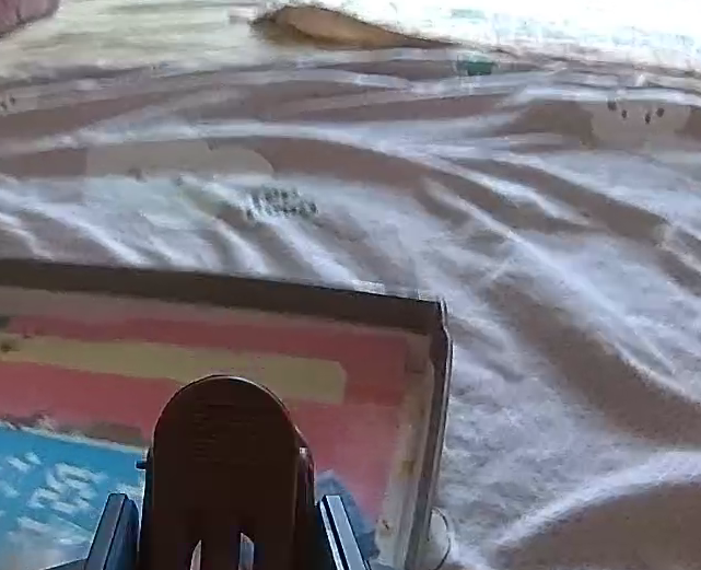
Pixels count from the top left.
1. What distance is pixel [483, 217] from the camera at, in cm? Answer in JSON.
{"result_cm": 38.7}
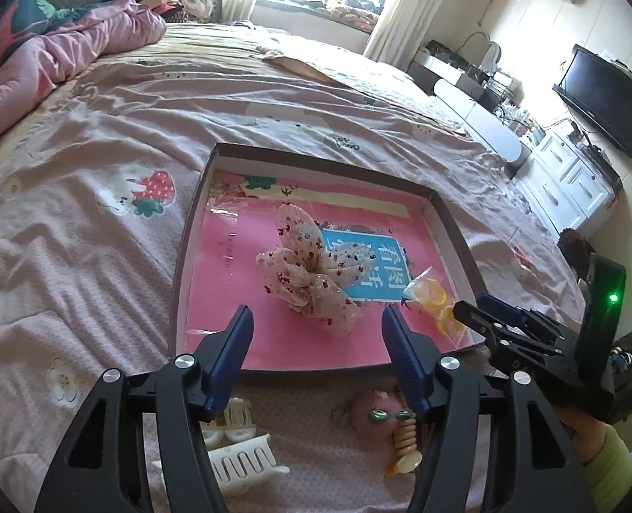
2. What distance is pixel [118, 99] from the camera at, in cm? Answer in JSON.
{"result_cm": 30.5}
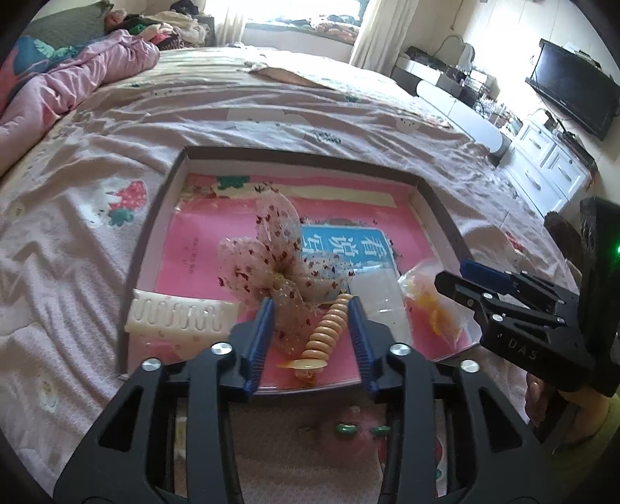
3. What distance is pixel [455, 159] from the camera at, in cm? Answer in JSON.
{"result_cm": 47.9}
